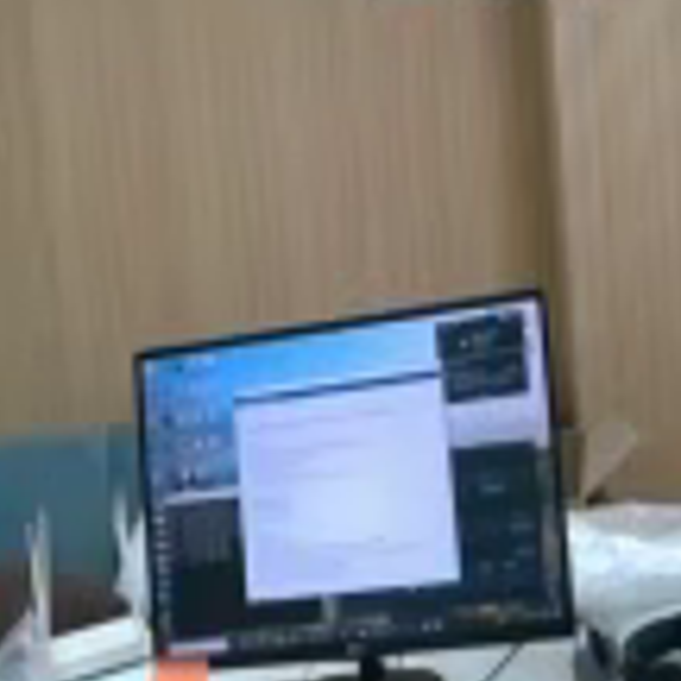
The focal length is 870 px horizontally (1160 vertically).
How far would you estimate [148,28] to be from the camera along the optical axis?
2.763 metres

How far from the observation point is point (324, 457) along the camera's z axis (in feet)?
3.589

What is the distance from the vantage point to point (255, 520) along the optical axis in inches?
43.59

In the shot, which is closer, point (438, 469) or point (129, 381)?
point (438, 469)

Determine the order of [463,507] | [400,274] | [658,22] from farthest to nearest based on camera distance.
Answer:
[400,274] > [658,22] > [463,507]

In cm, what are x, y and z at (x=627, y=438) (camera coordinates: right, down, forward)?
(70.8, 18.1, 213.1)

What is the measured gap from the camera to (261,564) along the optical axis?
3.620 feet

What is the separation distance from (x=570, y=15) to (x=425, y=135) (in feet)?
1.713

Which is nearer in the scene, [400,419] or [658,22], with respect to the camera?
[400,419]

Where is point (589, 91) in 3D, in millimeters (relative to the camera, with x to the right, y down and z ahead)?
(730, -551, 2518)

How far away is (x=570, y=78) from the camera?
99.37 inches

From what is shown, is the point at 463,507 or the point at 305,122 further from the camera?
the point at 305,122

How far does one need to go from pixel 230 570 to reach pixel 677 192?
1881 millimetres

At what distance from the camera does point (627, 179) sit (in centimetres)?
252.1

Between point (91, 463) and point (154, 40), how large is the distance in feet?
3.406

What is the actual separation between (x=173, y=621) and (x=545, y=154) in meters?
1.929

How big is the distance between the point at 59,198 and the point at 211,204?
0.496 meters

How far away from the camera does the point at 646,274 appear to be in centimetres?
253.2

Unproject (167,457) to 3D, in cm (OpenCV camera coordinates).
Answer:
(-22.6, 11.4, 113.1)

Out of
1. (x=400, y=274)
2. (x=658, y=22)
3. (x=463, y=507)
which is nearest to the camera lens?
(x=463, y=507)

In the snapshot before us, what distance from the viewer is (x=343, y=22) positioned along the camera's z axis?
2740 millimetres

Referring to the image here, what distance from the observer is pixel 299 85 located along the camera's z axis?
276.0 cm

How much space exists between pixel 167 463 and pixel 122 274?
177.2 centimetres
